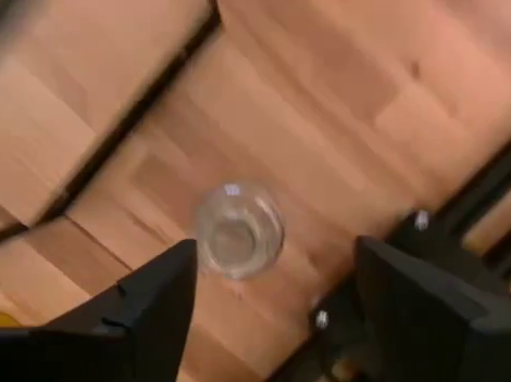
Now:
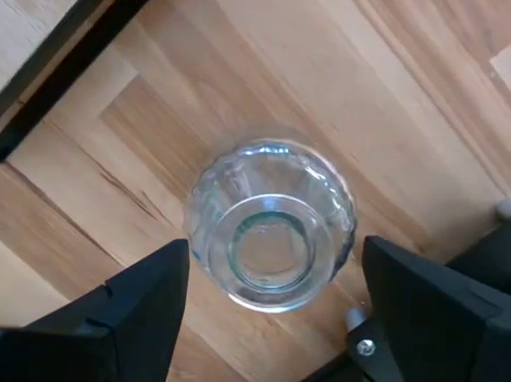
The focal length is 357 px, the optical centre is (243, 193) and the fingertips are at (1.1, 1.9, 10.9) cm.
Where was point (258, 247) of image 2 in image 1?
[229, 243]
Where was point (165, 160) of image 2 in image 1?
[173, 204]
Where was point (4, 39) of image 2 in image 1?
[73, 139]
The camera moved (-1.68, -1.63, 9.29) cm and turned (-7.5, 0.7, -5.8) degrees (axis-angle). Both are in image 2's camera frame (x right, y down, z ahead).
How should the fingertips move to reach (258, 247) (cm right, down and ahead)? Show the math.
Match in image 1: (229, 243)
Lens distortion: small
With the camera's turn undone = (229, 243) rotated by (7.5, -0.7, 5.8) degrees = (222, 194)
Shift in y = 194 - 247 = -53 px
Pixels from centre = 194 - 193 = 1 px
Depth = (focal length × move down - pixels from centre × move ahead) / shift = (357 × (-1.63) - 1 × 9.29) / (-53) = (-581.91 - 9.29) / (-53) = -591.2 / (-53) = 11.2 cm
Right of the camera = (x - centre x) × depth / focal length = (258 - 243) × 11.2 / 357 = 0.5 cm
Down from the camera = (y - centre y) × depth / focal length = (247 - 193) × 11.2 / 357 = 1.7 cm
From the fingertips = (right, down, depth) - fingertips = (0.5, 1.7, 11.2) - (1.1, 1.9, 10.9) = (-0.6, -0.2, 0.3) cm
Between the fingers? yes
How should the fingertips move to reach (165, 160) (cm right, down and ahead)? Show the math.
Match in image 1: (173, 204)
Lens distortion: small
With the camera's turn undone = (173, 204) rotated by (7.5, -0.7, 5.8) degrees = (170, 150)
Shift in y = 150 - 160 = -10 px
Pixels from centre = 150 - 193 = -43 px
Depth = (focal length × move down - pixels from centre × move ahead) / shift = (357 × (-1.63) - (-43) × 9.29) / (-10) = (-581.91 - (-399.47)) / (-10) = -182.44 / (-10) = 18.2 cm
Right of the camera = (x - centre x) × depth / focal length = (165 - 243) × 18.2 / 357 = -4.0 cm
Down from the camera = (y - centre y) × depth / focal length = (160 - 193) × 18.2 / 357 = -1.7 cm
From the fingertips = (right, down, depth) - fingertips = (-4.0, -1.7, 18.2) - (1.1, 1.9, 10.9) = (-5.1, -3.6, 7.3) cm
Between the fingers? no
